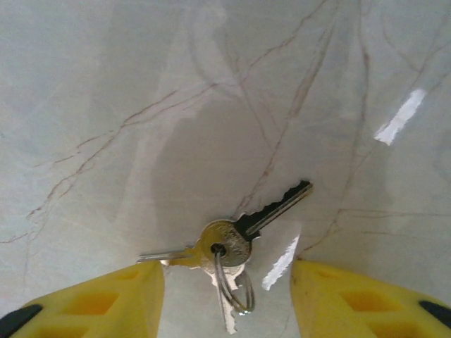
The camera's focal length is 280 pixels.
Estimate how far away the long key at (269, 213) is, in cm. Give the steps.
True span ≈ 2.6 cm
Edge pixels: (239, 232), (312, 187)
Span in pixels = √((312 - 239)² + (232 - 187)²) = 86 px
Distance = focal length · true span / span in pixels = 280 · 2.6 / 86 = 8.5 cm
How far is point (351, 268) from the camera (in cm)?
8.5
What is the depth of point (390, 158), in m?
0.068
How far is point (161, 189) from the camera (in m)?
0.085
